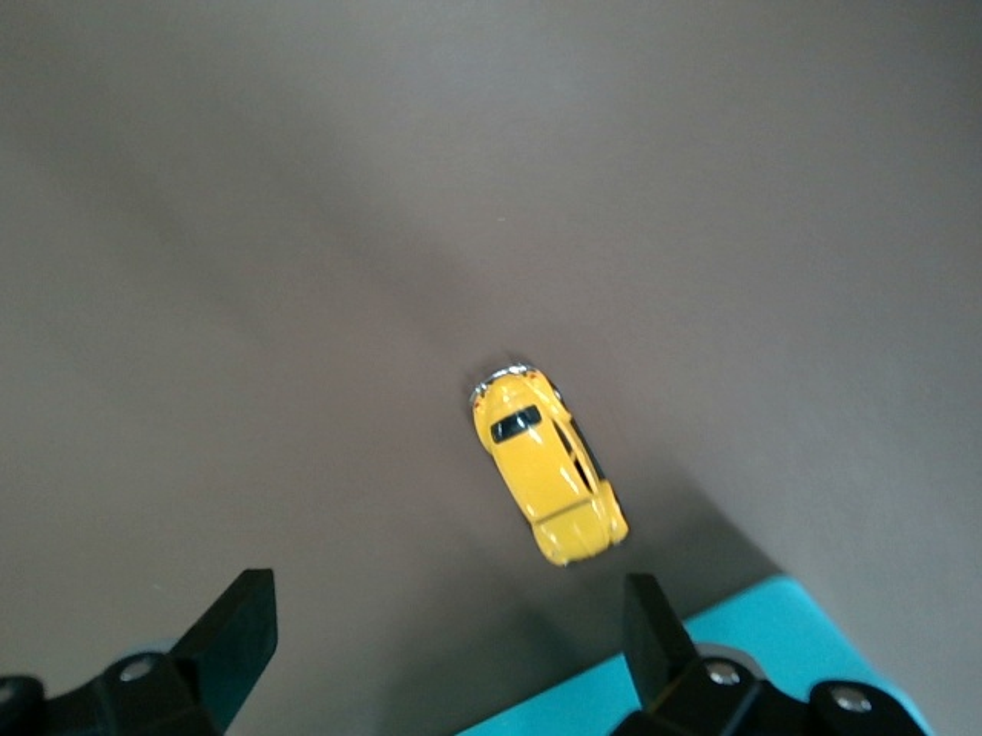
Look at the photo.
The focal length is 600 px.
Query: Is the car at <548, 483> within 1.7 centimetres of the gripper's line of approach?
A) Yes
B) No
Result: B
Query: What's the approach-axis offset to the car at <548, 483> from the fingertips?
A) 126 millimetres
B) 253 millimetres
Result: A
